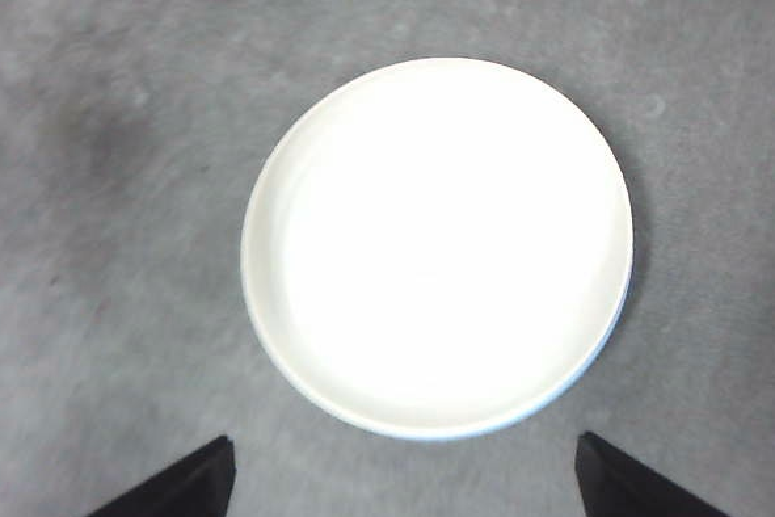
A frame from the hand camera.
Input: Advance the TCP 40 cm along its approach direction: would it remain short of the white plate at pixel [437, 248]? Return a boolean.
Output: False
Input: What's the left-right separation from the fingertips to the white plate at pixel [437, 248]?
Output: 1.8 cm right
